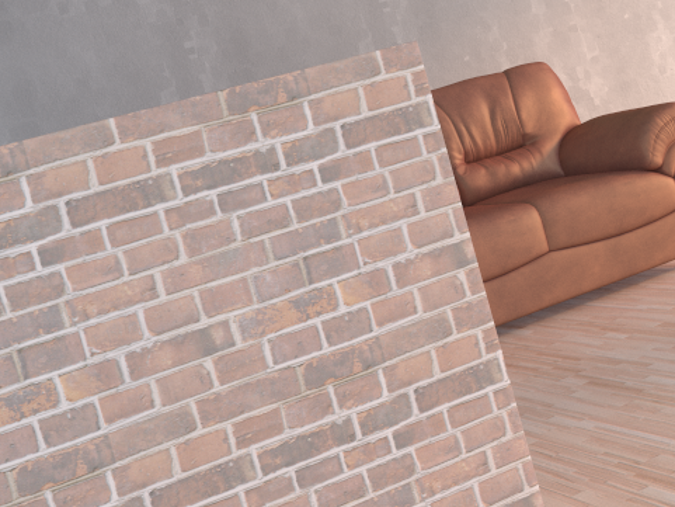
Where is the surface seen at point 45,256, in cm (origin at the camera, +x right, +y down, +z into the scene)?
(-49, 0, 216)

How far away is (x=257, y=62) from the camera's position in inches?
240

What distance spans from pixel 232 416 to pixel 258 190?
41 cm

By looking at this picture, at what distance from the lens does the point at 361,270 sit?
2.36 meters

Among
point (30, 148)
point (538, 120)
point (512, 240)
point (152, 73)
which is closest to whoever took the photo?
point (30, 148)

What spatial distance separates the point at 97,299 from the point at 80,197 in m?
0.18

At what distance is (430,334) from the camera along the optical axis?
2.42 metres

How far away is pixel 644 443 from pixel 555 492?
0.30 meters

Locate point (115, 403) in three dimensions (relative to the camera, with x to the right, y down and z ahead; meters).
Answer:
(-0.38, 0.26, 2.21)

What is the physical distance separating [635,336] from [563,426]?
33.3 inches

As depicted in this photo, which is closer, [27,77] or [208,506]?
[208,506]

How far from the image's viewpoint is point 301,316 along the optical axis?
2.32m

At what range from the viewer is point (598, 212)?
15.6ft

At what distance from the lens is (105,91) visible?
230 inches

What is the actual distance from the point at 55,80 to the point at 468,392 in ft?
12.5

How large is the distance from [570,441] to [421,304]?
967mm

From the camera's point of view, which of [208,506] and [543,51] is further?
[543,51]

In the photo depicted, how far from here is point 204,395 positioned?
2261mm

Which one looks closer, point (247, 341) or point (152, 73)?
point (247, 341)

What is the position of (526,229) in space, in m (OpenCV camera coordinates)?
(0.71, -0.09, 4.64)

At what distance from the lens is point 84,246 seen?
2186mm

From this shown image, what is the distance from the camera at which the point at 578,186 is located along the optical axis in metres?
4.78

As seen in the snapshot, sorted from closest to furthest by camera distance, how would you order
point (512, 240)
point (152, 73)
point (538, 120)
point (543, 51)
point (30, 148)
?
point (30, 148)
point (512, 240)
point (538, 120)
point (152, 73)
point (543, 51)
